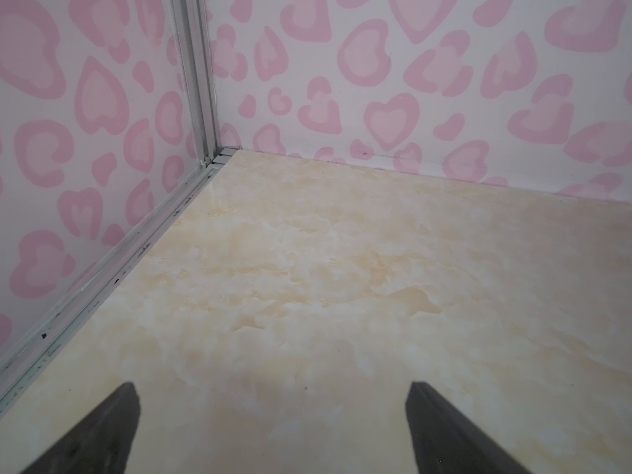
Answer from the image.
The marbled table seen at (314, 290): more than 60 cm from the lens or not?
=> No.
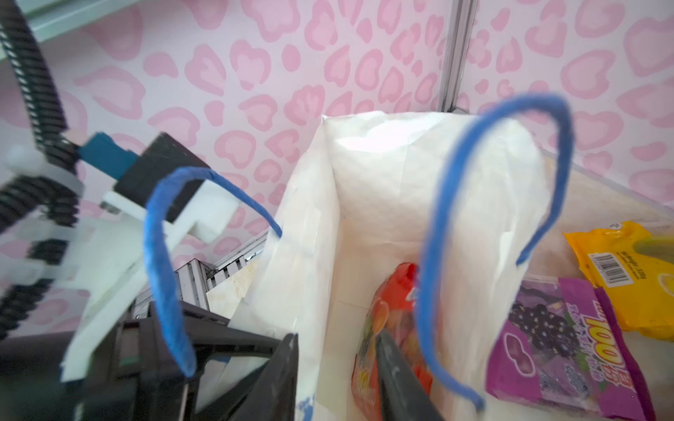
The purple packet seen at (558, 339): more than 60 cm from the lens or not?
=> No.
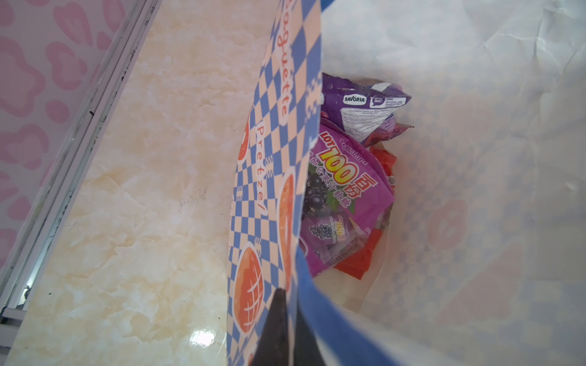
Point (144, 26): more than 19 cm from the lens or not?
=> Yes.
